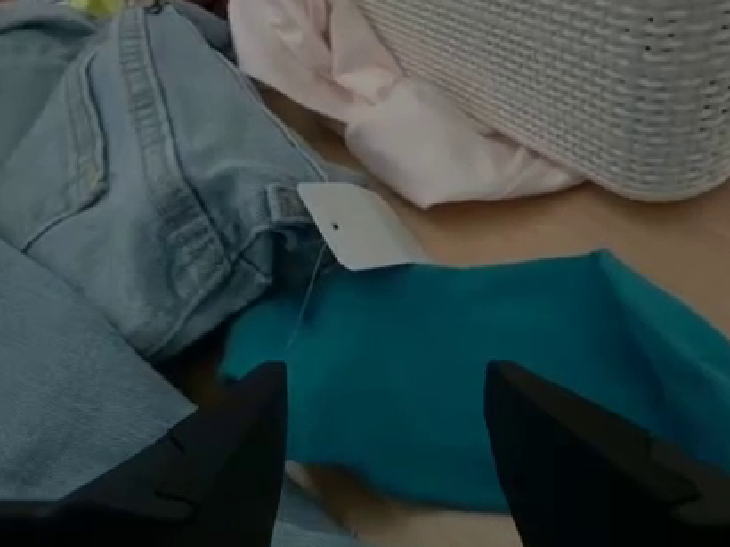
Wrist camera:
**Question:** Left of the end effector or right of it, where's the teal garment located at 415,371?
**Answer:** My answer: right.

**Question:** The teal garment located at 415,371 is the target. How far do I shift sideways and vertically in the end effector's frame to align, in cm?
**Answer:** The sideways and vertical offset from the gripper's axis to the teal garment located at 415,371 is 1.5 centimetres to the right and 2.8 centimetres down.

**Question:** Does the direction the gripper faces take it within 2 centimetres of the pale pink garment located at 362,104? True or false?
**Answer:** False

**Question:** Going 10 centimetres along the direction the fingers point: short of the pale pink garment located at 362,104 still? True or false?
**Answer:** True

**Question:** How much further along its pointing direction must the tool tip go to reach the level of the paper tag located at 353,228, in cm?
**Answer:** 8.2 centimetres from the fingertips.

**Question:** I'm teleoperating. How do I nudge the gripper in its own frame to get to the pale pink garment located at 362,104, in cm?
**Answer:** Move the gripper 0.3 centimetres to the right, 4.2 centimetres up and 15.9 centimetres forward.

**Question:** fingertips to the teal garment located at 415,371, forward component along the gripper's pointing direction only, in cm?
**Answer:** 5.5 centimetres along the approach axis.

